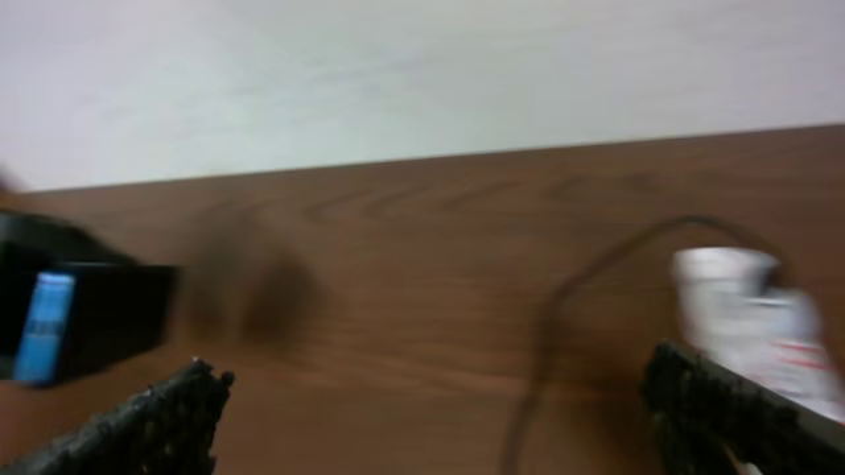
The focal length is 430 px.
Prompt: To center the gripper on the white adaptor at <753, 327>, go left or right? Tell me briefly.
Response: Right.

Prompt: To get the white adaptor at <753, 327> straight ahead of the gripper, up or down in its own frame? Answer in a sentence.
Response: Move down.

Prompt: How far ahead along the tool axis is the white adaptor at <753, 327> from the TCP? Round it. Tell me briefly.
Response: Looks like 7 inches.

